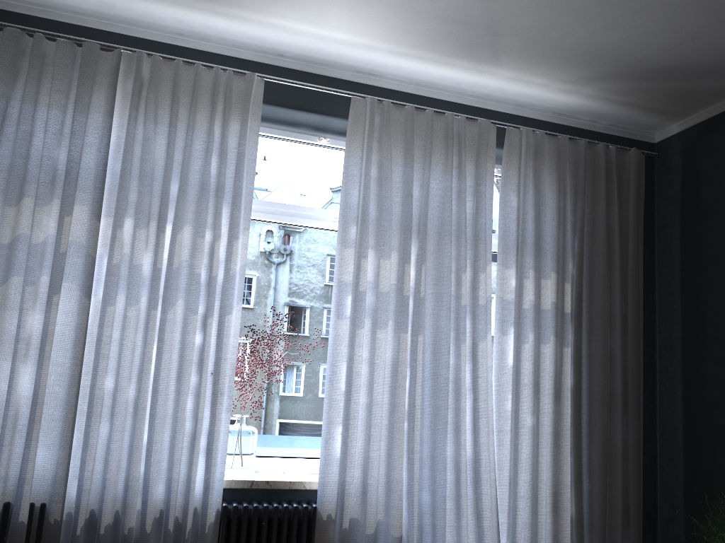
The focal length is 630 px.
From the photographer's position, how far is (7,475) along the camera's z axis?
2582mm

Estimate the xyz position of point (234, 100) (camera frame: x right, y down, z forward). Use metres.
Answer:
(-0.62, -0.88, 3.05)

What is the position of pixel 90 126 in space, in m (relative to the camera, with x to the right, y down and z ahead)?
(-1.24, -0.71, 2.86)

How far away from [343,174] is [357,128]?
26 cm

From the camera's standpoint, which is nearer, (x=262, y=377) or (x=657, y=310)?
(x=262, y=377)

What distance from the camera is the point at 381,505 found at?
9.81 ft

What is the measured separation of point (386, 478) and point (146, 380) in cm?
121

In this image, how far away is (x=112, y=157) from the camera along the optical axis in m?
2.84

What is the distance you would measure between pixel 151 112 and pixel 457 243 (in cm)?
162

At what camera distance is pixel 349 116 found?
3.22m

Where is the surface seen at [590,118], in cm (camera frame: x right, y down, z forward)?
(139, -99, 382)

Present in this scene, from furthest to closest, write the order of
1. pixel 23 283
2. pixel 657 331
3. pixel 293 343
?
pixel 657 331 → pixel 293 343 → pixel 23 283

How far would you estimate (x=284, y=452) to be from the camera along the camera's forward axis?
3273 mm

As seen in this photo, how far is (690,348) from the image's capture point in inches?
139

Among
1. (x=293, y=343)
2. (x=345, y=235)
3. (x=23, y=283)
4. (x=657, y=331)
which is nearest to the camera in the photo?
(x=23, y=283)

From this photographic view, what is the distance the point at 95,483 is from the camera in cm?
265

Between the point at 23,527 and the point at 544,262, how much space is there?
273cm

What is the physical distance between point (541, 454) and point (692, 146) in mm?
2026

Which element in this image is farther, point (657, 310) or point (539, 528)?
point (657, 310)

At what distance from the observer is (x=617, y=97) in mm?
3536

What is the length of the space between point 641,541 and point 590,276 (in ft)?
4.80

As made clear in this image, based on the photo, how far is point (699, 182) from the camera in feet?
11.8

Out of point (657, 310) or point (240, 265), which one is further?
point (657, 310)
